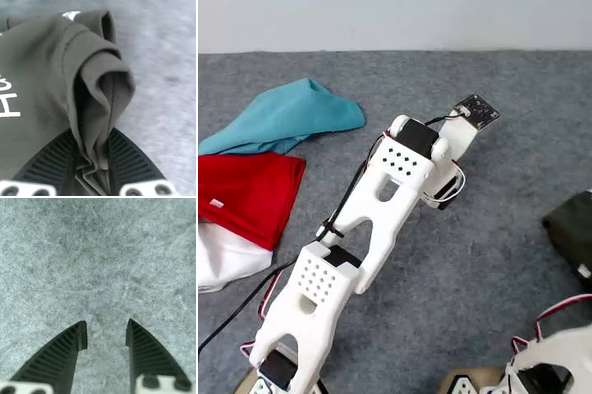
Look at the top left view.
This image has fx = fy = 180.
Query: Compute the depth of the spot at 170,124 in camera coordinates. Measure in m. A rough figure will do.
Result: 0.13
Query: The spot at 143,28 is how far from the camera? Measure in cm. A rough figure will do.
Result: 12
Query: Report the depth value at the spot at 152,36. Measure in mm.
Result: 121
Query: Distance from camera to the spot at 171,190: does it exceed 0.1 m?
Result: No.
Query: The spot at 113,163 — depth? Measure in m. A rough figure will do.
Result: 0.09
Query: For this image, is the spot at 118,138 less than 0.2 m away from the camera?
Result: Yes.
